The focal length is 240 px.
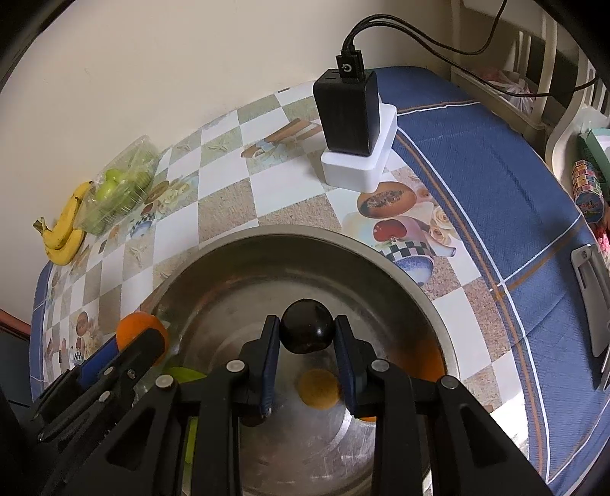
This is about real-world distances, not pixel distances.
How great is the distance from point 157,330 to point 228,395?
3.53 inches

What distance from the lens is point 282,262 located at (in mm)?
169

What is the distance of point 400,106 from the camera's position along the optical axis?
0.769ft

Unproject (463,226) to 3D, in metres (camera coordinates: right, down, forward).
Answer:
(0.129, -0.029, 0.157)

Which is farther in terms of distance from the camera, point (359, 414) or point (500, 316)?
point (500, 316)

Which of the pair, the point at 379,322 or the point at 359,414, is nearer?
the point at 359,414

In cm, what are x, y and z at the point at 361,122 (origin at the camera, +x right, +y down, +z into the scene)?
(4.0, -9.7, 13.9)

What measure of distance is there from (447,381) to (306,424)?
0.105 m

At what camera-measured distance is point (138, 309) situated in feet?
0.664

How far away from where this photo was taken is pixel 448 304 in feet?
0.451

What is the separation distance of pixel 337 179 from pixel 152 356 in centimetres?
19.3

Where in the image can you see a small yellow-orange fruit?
(318, 389)

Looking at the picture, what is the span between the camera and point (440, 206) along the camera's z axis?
0.169m

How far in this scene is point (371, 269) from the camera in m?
0.134

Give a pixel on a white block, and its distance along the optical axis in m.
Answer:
(356, 170), 0.173 m

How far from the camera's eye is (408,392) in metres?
0.062

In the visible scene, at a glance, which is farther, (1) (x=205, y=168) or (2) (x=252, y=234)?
(1) (x=205, y=168)

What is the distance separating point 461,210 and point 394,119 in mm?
116

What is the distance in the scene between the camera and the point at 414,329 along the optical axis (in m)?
0.120

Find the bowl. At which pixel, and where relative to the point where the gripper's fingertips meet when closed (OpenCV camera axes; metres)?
(290, 236), offset (-0.010, -0.054, 0.025)

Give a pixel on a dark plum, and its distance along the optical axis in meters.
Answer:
[306, 331], 0.109 meters
